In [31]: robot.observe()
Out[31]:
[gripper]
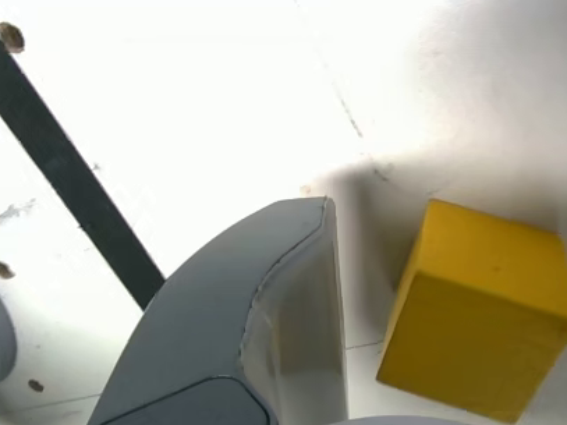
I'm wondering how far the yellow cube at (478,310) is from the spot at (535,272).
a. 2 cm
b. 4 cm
a. 2 cm
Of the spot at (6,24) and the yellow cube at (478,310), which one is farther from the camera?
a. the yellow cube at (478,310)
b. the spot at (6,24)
b. the spot at (6,24)
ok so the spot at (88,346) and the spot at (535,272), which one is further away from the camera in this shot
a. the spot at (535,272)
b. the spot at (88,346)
b. the spot at (88,346)
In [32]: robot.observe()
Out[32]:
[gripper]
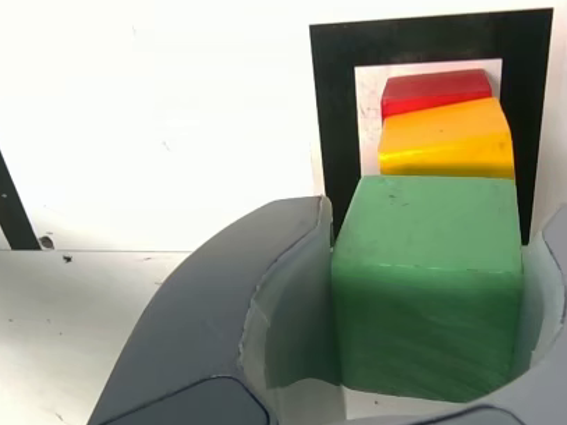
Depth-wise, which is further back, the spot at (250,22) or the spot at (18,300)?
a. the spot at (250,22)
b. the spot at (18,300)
b. the spot at (18,300)
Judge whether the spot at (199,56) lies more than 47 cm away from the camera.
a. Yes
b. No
b. No
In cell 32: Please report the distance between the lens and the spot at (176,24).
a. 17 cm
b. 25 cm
b. 25 cm
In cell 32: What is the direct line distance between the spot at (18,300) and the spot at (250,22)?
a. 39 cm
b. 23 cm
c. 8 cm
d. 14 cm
b. 23 cm
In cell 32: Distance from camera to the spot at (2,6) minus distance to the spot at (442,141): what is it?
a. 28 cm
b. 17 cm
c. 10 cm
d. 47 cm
c. 10 cm
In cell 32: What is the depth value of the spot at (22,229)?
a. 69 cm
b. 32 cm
b. 32 cm
